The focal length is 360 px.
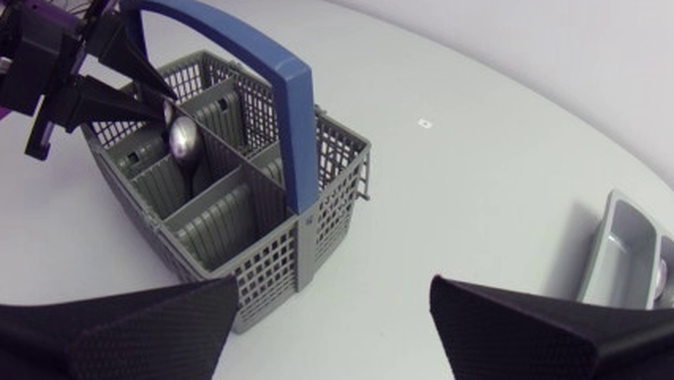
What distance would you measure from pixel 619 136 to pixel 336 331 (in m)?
0.626

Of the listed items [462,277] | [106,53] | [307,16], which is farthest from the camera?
[307,16]

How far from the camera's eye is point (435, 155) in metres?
0.435

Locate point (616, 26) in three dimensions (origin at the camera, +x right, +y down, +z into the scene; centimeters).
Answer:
(46.6, -27.5, 41.9)

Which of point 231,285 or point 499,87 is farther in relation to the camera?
point 499,87

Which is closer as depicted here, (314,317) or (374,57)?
(314,317)

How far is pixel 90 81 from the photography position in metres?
0.213

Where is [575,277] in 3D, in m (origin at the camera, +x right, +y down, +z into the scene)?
(0.266, 0.098, 0.330)

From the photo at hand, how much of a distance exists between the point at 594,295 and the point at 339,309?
286 millimetres

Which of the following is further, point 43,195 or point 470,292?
point 43,195

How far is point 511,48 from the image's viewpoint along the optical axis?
0.580 m

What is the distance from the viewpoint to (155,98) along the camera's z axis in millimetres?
251

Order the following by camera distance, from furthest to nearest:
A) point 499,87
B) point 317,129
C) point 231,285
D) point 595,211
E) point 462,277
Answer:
1. point 499,87
2. point 595,211
3. point 462,277
4. point 317,129
5. point 231,285

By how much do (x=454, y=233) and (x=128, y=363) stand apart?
1.149ft

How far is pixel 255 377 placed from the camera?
0.251 m

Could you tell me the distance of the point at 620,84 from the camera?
0.470 m

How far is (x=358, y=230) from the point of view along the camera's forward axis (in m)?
0.354

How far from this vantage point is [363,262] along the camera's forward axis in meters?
0.331

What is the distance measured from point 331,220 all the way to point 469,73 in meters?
0.458

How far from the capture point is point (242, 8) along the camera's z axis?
0.706 metres

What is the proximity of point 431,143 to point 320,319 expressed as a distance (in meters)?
0.270

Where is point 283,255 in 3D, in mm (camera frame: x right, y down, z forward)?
(-34, 43, 230)

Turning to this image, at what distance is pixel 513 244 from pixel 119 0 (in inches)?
17.03
